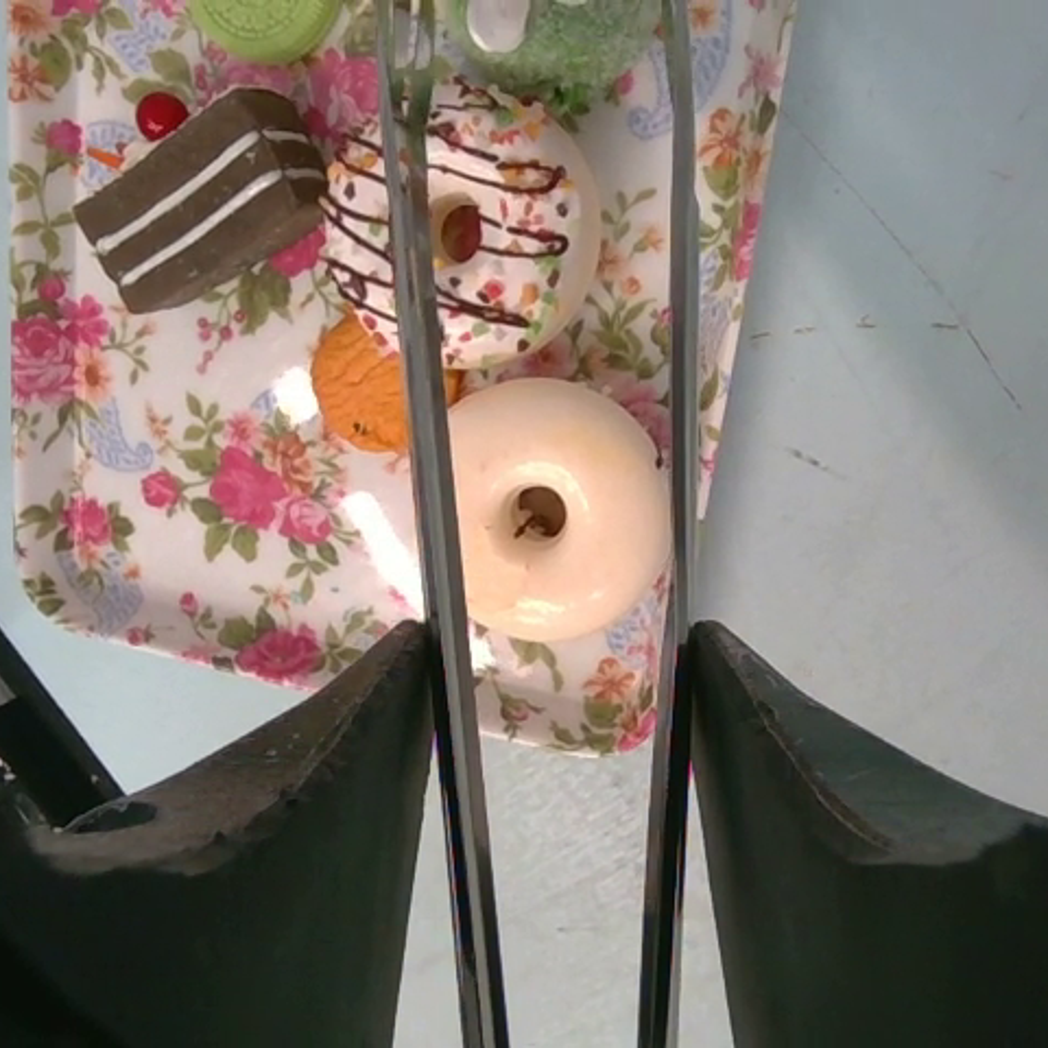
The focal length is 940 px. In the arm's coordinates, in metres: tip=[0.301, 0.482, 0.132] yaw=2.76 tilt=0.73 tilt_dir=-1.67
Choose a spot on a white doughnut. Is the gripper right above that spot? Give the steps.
White doughnut: pixel (542, 435)
Spot straight below the gripper: (646, 529)
Error right in the picture ≈ -0.025 m
Error up in the picture ≈ 0.023 m
Picture right, in the arm's axes = (cos(yaw), sin(yaw)) = (cos(2.76), sin(2.76)) = (-0.928, 0.372)
Picture up, in the arm's axes = (-sin(yaw), cos(yaw)) = (-0.372, -0.928)
Move = error right × picture right + error up × picture up = -0.025 × (-0.928, 0.372) + 0.023 × (-0.372, -0.928) = (0.015, -0.031) m
Target = tip + move = (0.301, 0.482) + (0.015, -0.031) = (0.316, 0.451) m
Length of the move = √(0.015² + (-0.031)²) = 0.034 m
Lined up (within 0.02 m)? 0.034 ≥ 0.02, so no
